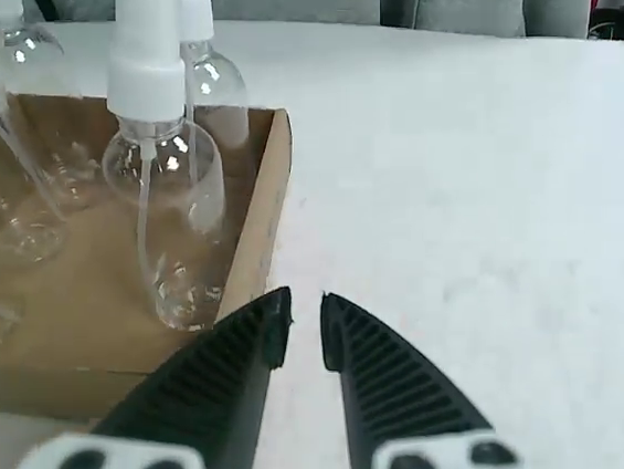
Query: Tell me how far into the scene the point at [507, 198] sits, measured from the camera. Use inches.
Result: It's about 11.9 in away.
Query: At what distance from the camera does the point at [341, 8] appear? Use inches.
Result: That's 16.5 in.
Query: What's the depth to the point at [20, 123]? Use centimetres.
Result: It's 23.5 cm away.
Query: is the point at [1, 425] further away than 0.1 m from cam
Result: yes
